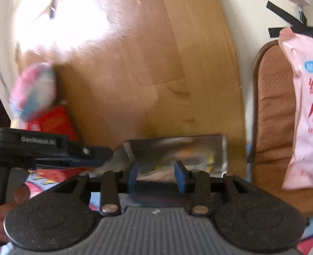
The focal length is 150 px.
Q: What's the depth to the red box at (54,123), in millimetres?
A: 326 millimetres
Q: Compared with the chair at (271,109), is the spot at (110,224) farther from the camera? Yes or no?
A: no
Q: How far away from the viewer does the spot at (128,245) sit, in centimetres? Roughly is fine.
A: 4 centimetres
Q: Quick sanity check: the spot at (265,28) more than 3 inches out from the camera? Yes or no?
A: yes
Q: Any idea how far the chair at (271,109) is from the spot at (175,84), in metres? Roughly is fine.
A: 0.17 metres
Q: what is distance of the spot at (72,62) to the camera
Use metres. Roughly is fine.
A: 0.31 metres
